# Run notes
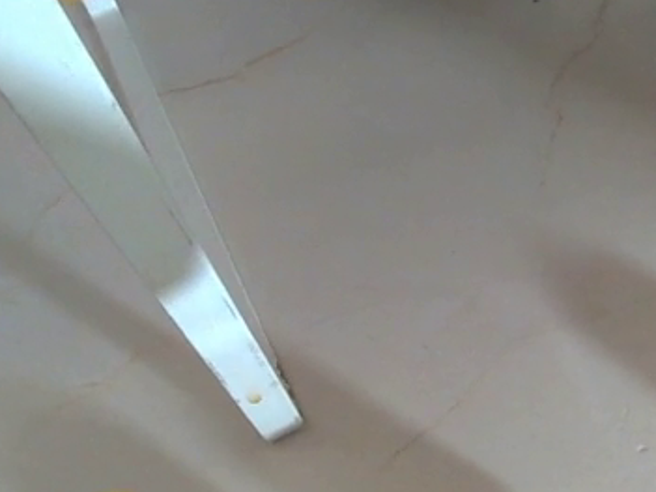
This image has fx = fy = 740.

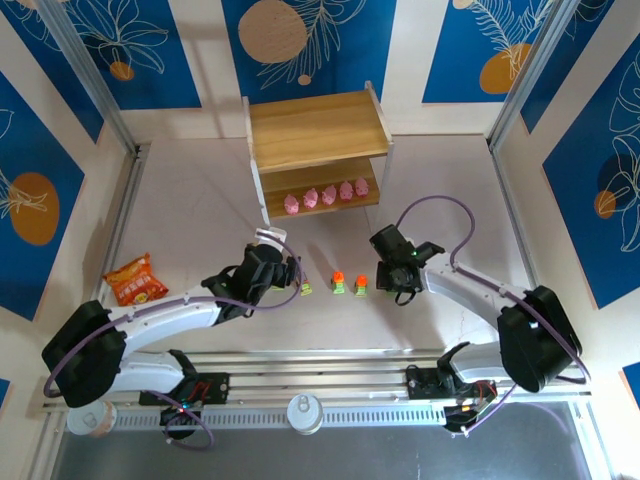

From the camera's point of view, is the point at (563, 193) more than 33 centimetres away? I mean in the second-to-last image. no
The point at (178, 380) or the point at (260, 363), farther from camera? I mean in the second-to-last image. the point at (178, 380)
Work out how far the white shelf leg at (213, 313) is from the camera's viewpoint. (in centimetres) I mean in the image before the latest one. It's 15.1 centimetres away.
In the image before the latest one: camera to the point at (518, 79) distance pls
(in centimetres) The camera is 27.4 centimetres from the point at (518, 79).
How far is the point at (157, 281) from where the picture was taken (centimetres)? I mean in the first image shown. It's about 13.6 centimetres away.
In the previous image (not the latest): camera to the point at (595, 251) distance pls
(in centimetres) Around 23.2 centimetres.
